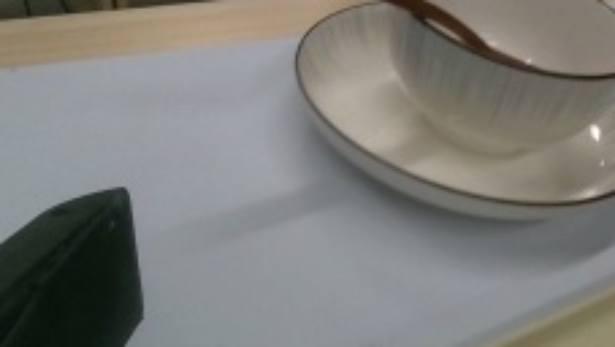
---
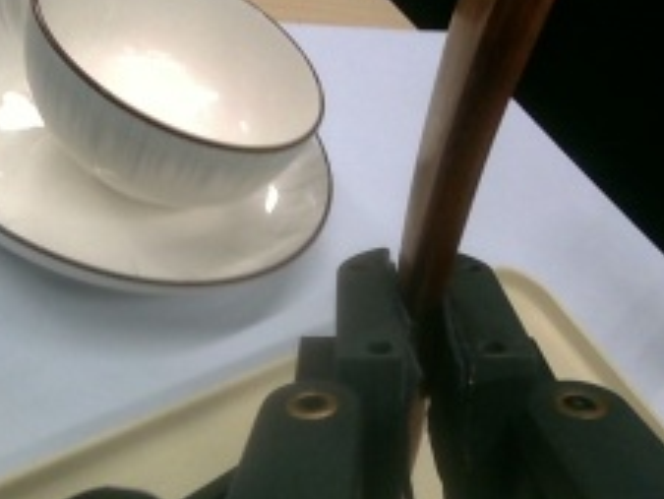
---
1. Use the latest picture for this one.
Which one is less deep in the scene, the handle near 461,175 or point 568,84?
Looks like the handle near 461,175.
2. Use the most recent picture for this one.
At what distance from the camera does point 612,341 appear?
Somewhere near 401 millimetres.
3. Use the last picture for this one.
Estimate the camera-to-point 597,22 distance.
It's about 1079 millimetres away.
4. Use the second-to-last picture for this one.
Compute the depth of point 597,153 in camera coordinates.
I'd estimate 282 millimetres.
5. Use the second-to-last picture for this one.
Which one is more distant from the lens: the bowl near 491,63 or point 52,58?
Point 52,58 lies farther out.
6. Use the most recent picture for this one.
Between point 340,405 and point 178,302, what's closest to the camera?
Point 340,405, I think.
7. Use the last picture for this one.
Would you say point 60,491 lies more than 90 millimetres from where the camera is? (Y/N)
Y
